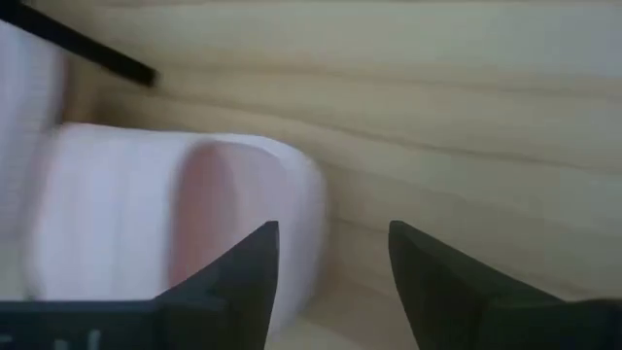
Does the point at (475, 60) appear closer to the camera than the point at (51, 218) in this picture? Return JSON.
Answer:
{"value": true}
The point at (600, 191) closer than 50 millimetres to the lens? Return JSON.
Answer:
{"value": false}
What depth would a depth sensor at the camera report for the point at (258, 274) (mm)? Return JSON.
Answer:
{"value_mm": 72}
How much distance separates the camera from the pink slide near (175, 214) (mm)? Return JSON.
Answer:
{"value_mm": 130}
